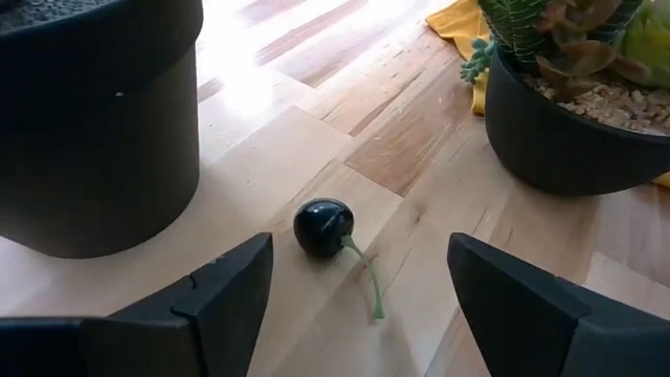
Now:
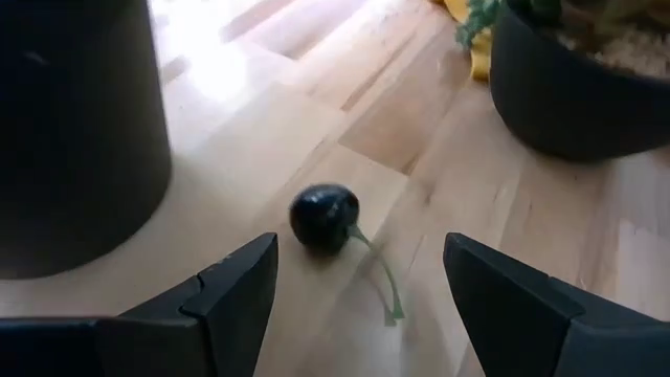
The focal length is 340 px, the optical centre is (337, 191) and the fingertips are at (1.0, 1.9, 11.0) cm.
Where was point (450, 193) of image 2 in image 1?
[439, 214]
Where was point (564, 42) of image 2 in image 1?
[543, 91]
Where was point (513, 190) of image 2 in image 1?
[497, 216]
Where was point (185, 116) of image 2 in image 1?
[214, 132]
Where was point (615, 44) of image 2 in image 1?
[586, 96]
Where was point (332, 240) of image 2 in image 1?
[327, 248]
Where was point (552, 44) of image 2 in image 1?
[531, 92]
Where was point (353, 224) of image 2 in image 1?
[347, 236]
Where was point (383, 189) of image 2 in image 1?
[379, 206]
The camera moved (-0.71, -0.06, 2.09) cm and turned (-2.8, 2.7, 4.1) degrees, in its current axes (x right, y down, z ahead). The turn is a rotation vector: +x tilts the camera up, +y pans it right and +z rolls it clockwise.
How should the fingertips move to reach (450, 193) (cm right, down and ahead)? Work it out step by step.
Match in image 1: (439, 214)
Lens distortion: small
With the camera's turn undone = (439, 214) rotated by (2.8, -2.7, -4.1) degrees = (422, 191)
Parallax in x = 422 - 450 = -28 px
Pixels from centre = 422 - 337 = 85 px
Depth = (focal length · move right - pixels from centre · move ahead) / parallax = (340 · (-0.71) - 85 · 2.09) / (-28) = (-241.4 - 177.65) / (-28) = -419.05 / (-28) = 15.0 cm
Right of the camera = (x - centre x) · depth / focal length = (450 - 337) · 15.0 / 340 = 5.0 cm
Down from the camera = (y - centre y) · depth / focal length = (193 - 191) · 15.0 / 340 = 0.1 cm
From the fingertips = (right, down, depth) - fingertips = (5.0, 0.1, 15.0) - (1.0, 1.9, 11.0) = (4.0, -1.8, 4.0) cm
Between the fingers? no
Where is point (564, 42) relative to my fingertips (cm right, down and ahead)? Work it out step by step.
Match in image 1: (543, 91)
Lens distortion: small
With the camera's turn undone = (543, 91) rotated by (2.8, -2.7, -4.1) degrees = (517, 62)
Parallax in x = 517 - 564 = -47 px
Pixels from centre = 517 - 337 = 180 px
Depth = (focal length · move right - pixels from centre · move ahead) / parallax = (340 · (-0.71) - 180 · 2.09) / (-47) = (-241.4 - 376.2) / (-47) = -617.6 / (-47) = 13.1 cm
Right of the camera ≈ 8.9 cm
Down from the camera ≈ -5.8 cm
From the fingertips = (right, down, depth) - fingertips = (8.9, -5.8, 13.1) - (1.0, 1.9, 11.0) = (7.9, -7.7, 2.1) cm
Between the fingers? no
